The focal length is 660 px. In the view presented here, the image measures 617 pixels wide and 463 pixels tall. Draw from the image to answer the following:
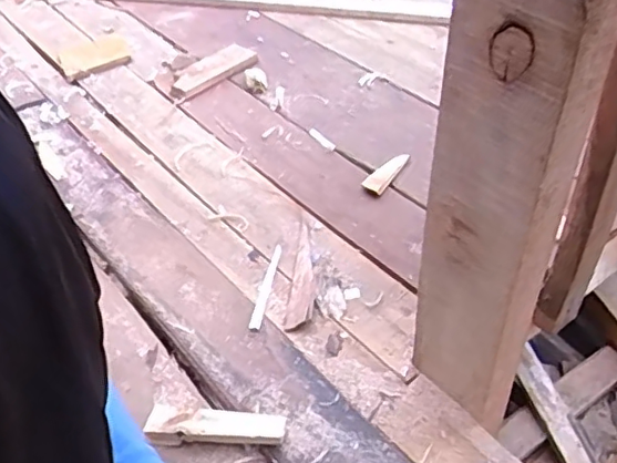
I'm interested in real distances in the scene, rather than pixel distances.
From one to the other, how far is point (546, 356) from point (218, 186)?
1.993 feet

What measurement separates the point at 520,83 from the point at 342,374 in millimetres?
349

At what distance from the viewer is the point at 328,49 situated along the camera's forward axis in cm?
120.4

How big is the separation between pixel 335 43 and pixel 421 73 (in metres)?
0.184

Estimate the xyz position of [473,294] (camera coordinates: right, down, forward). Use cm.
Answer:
(13.0, 4.9, 51.3)

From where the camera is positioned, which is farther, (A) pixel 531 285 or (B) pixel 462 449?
(B) pixel 462 449

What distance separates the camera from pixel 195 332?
68.0cm

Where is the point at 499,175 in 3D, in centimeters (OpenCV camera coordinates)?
(12.6, -3.7, 43.0)

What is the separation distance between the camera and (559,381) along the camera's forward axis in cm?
99.8

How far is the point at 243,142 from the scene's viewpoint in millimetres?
964

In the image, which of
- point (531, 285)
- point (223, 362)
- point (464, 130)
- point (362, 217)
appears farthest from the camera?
point (362, 217)

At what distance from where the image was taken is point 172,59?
1.187 metres

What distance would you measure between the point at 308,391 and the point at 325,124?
1.640 ft

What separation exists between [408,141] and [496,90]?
1.789 ft

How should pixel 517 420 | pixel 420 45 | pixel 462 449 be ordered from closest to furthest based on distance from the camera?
pixel 462 449 < pixel 517 420 < pixel 420 45

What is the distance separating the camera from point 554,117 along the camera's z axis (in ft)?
1.232

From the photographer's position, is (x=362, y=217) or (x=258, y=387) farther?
(x=362, y=217)

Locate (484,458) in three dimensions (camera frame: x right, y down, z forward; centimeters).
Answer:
(15.1, 19.5, 56.0)

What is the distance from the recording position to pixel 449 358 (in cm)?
58.0

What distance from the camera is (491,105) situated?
1.346ft

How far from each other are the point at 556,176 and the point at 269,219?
46.2cm

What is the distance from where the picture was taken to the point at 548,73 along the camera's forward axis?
0.366 m

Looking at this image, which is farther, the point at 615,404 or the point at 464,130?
the point at 615,404
